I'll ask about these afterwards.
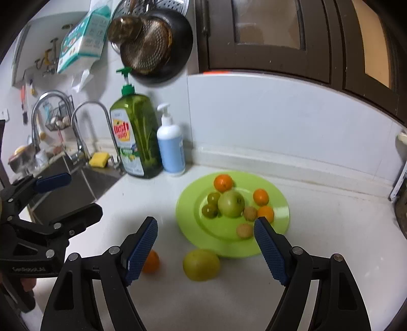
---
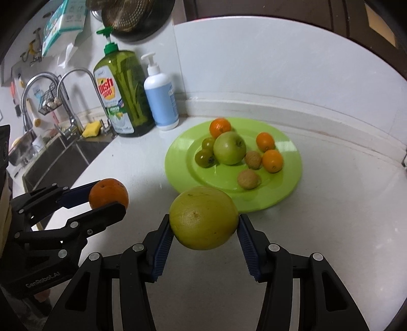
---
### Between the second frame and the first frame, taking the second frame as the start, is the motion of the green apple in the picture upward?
No

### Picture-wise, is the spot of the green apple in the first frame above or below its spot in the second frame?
Below

